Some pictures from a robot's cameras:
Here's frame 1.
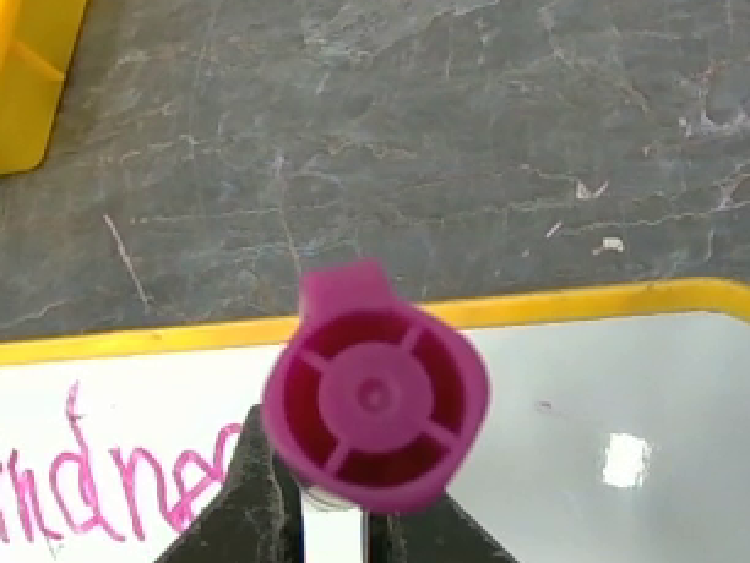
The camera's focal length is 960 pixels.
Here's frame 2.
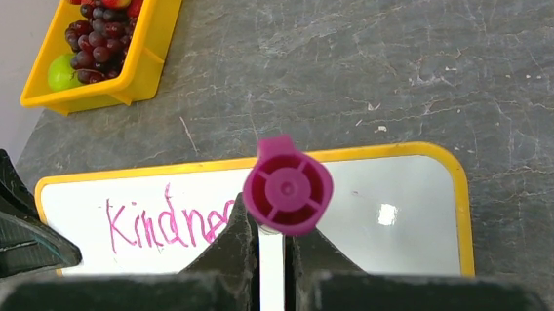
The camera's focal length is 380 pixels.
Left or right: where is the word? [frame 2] Left.
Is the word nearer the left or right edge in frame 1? Left.
